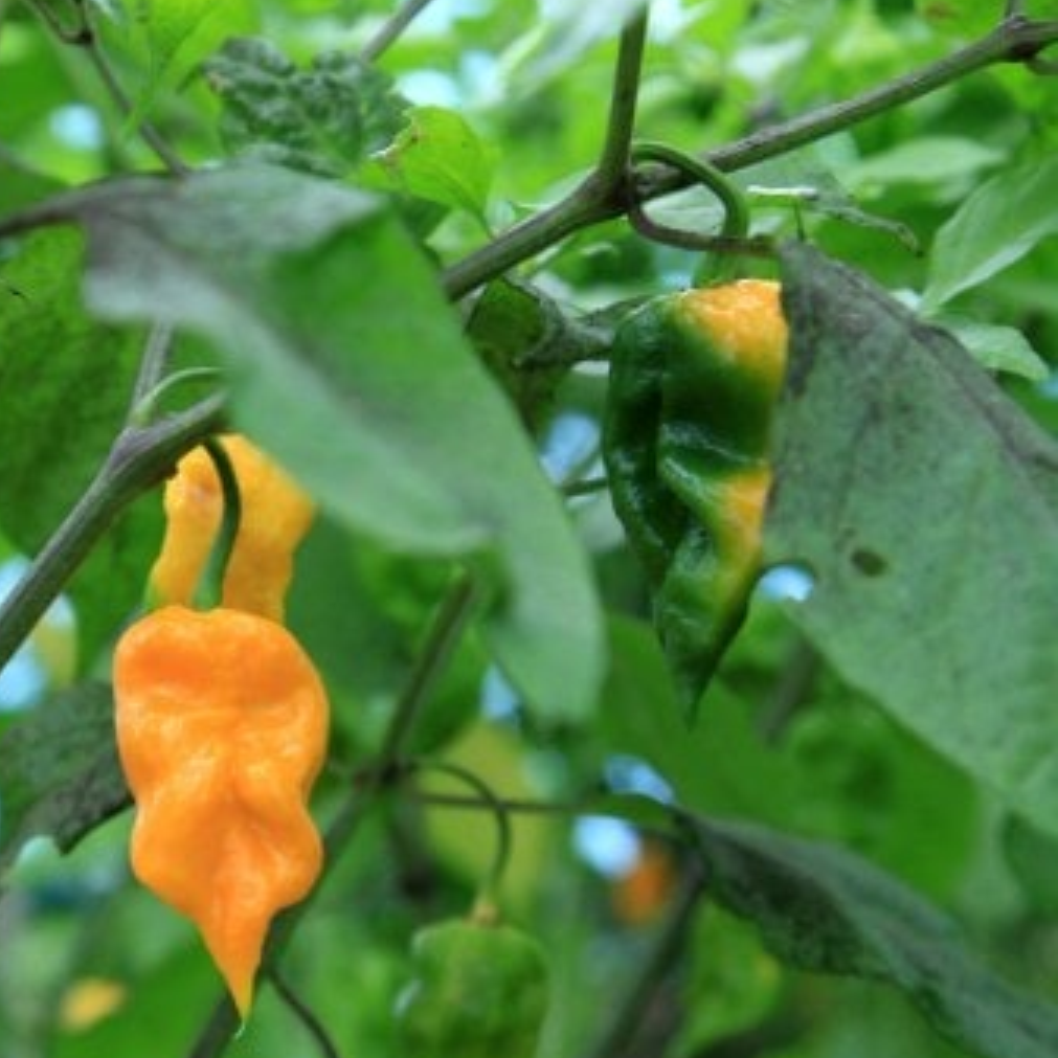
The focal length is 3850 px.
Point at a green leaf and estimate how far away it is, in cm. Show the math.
Position in the image: (356, 387)
Opposite edges: (155, 186), (594, 682)
Size in pixels = sqrt((594 - 155)^2 + (682 - 186)^2) = 662 px
Actual size ≈ 6.8 cm
Distance from the camera = focal length * actual size / size in pixels = 3850 * 6.8 / 662 = 39.5 cm
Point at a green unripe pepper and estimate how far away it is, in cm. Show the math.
Position in the image: (695, 456)
Opposite edges: (689, 701), (701, 290)
Size in pixels = sqrt((701 - 689)^2 + (701 - 290)^2) = 411 px
Actual size ≈ 5.0 cm
Distance from the camera = focal length * actual size / size in pixels = 3850 * 5.0 / 411 = 46.8 cm
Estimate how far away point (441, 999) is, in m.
0.561
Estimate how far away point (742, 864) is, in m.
0.568
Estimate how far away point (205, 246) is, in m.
0.408
